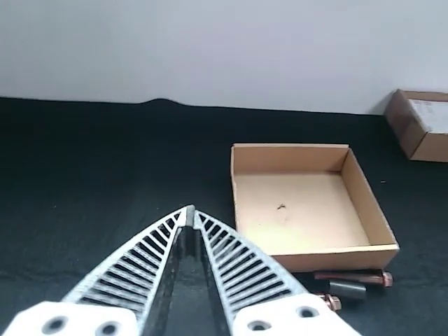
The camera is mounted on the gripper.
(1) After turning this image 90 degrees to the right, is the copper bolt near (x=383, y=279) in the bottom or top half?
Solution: Bottom.
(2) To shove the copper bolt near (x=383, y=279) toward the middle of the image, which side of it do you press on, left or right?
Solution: Right.
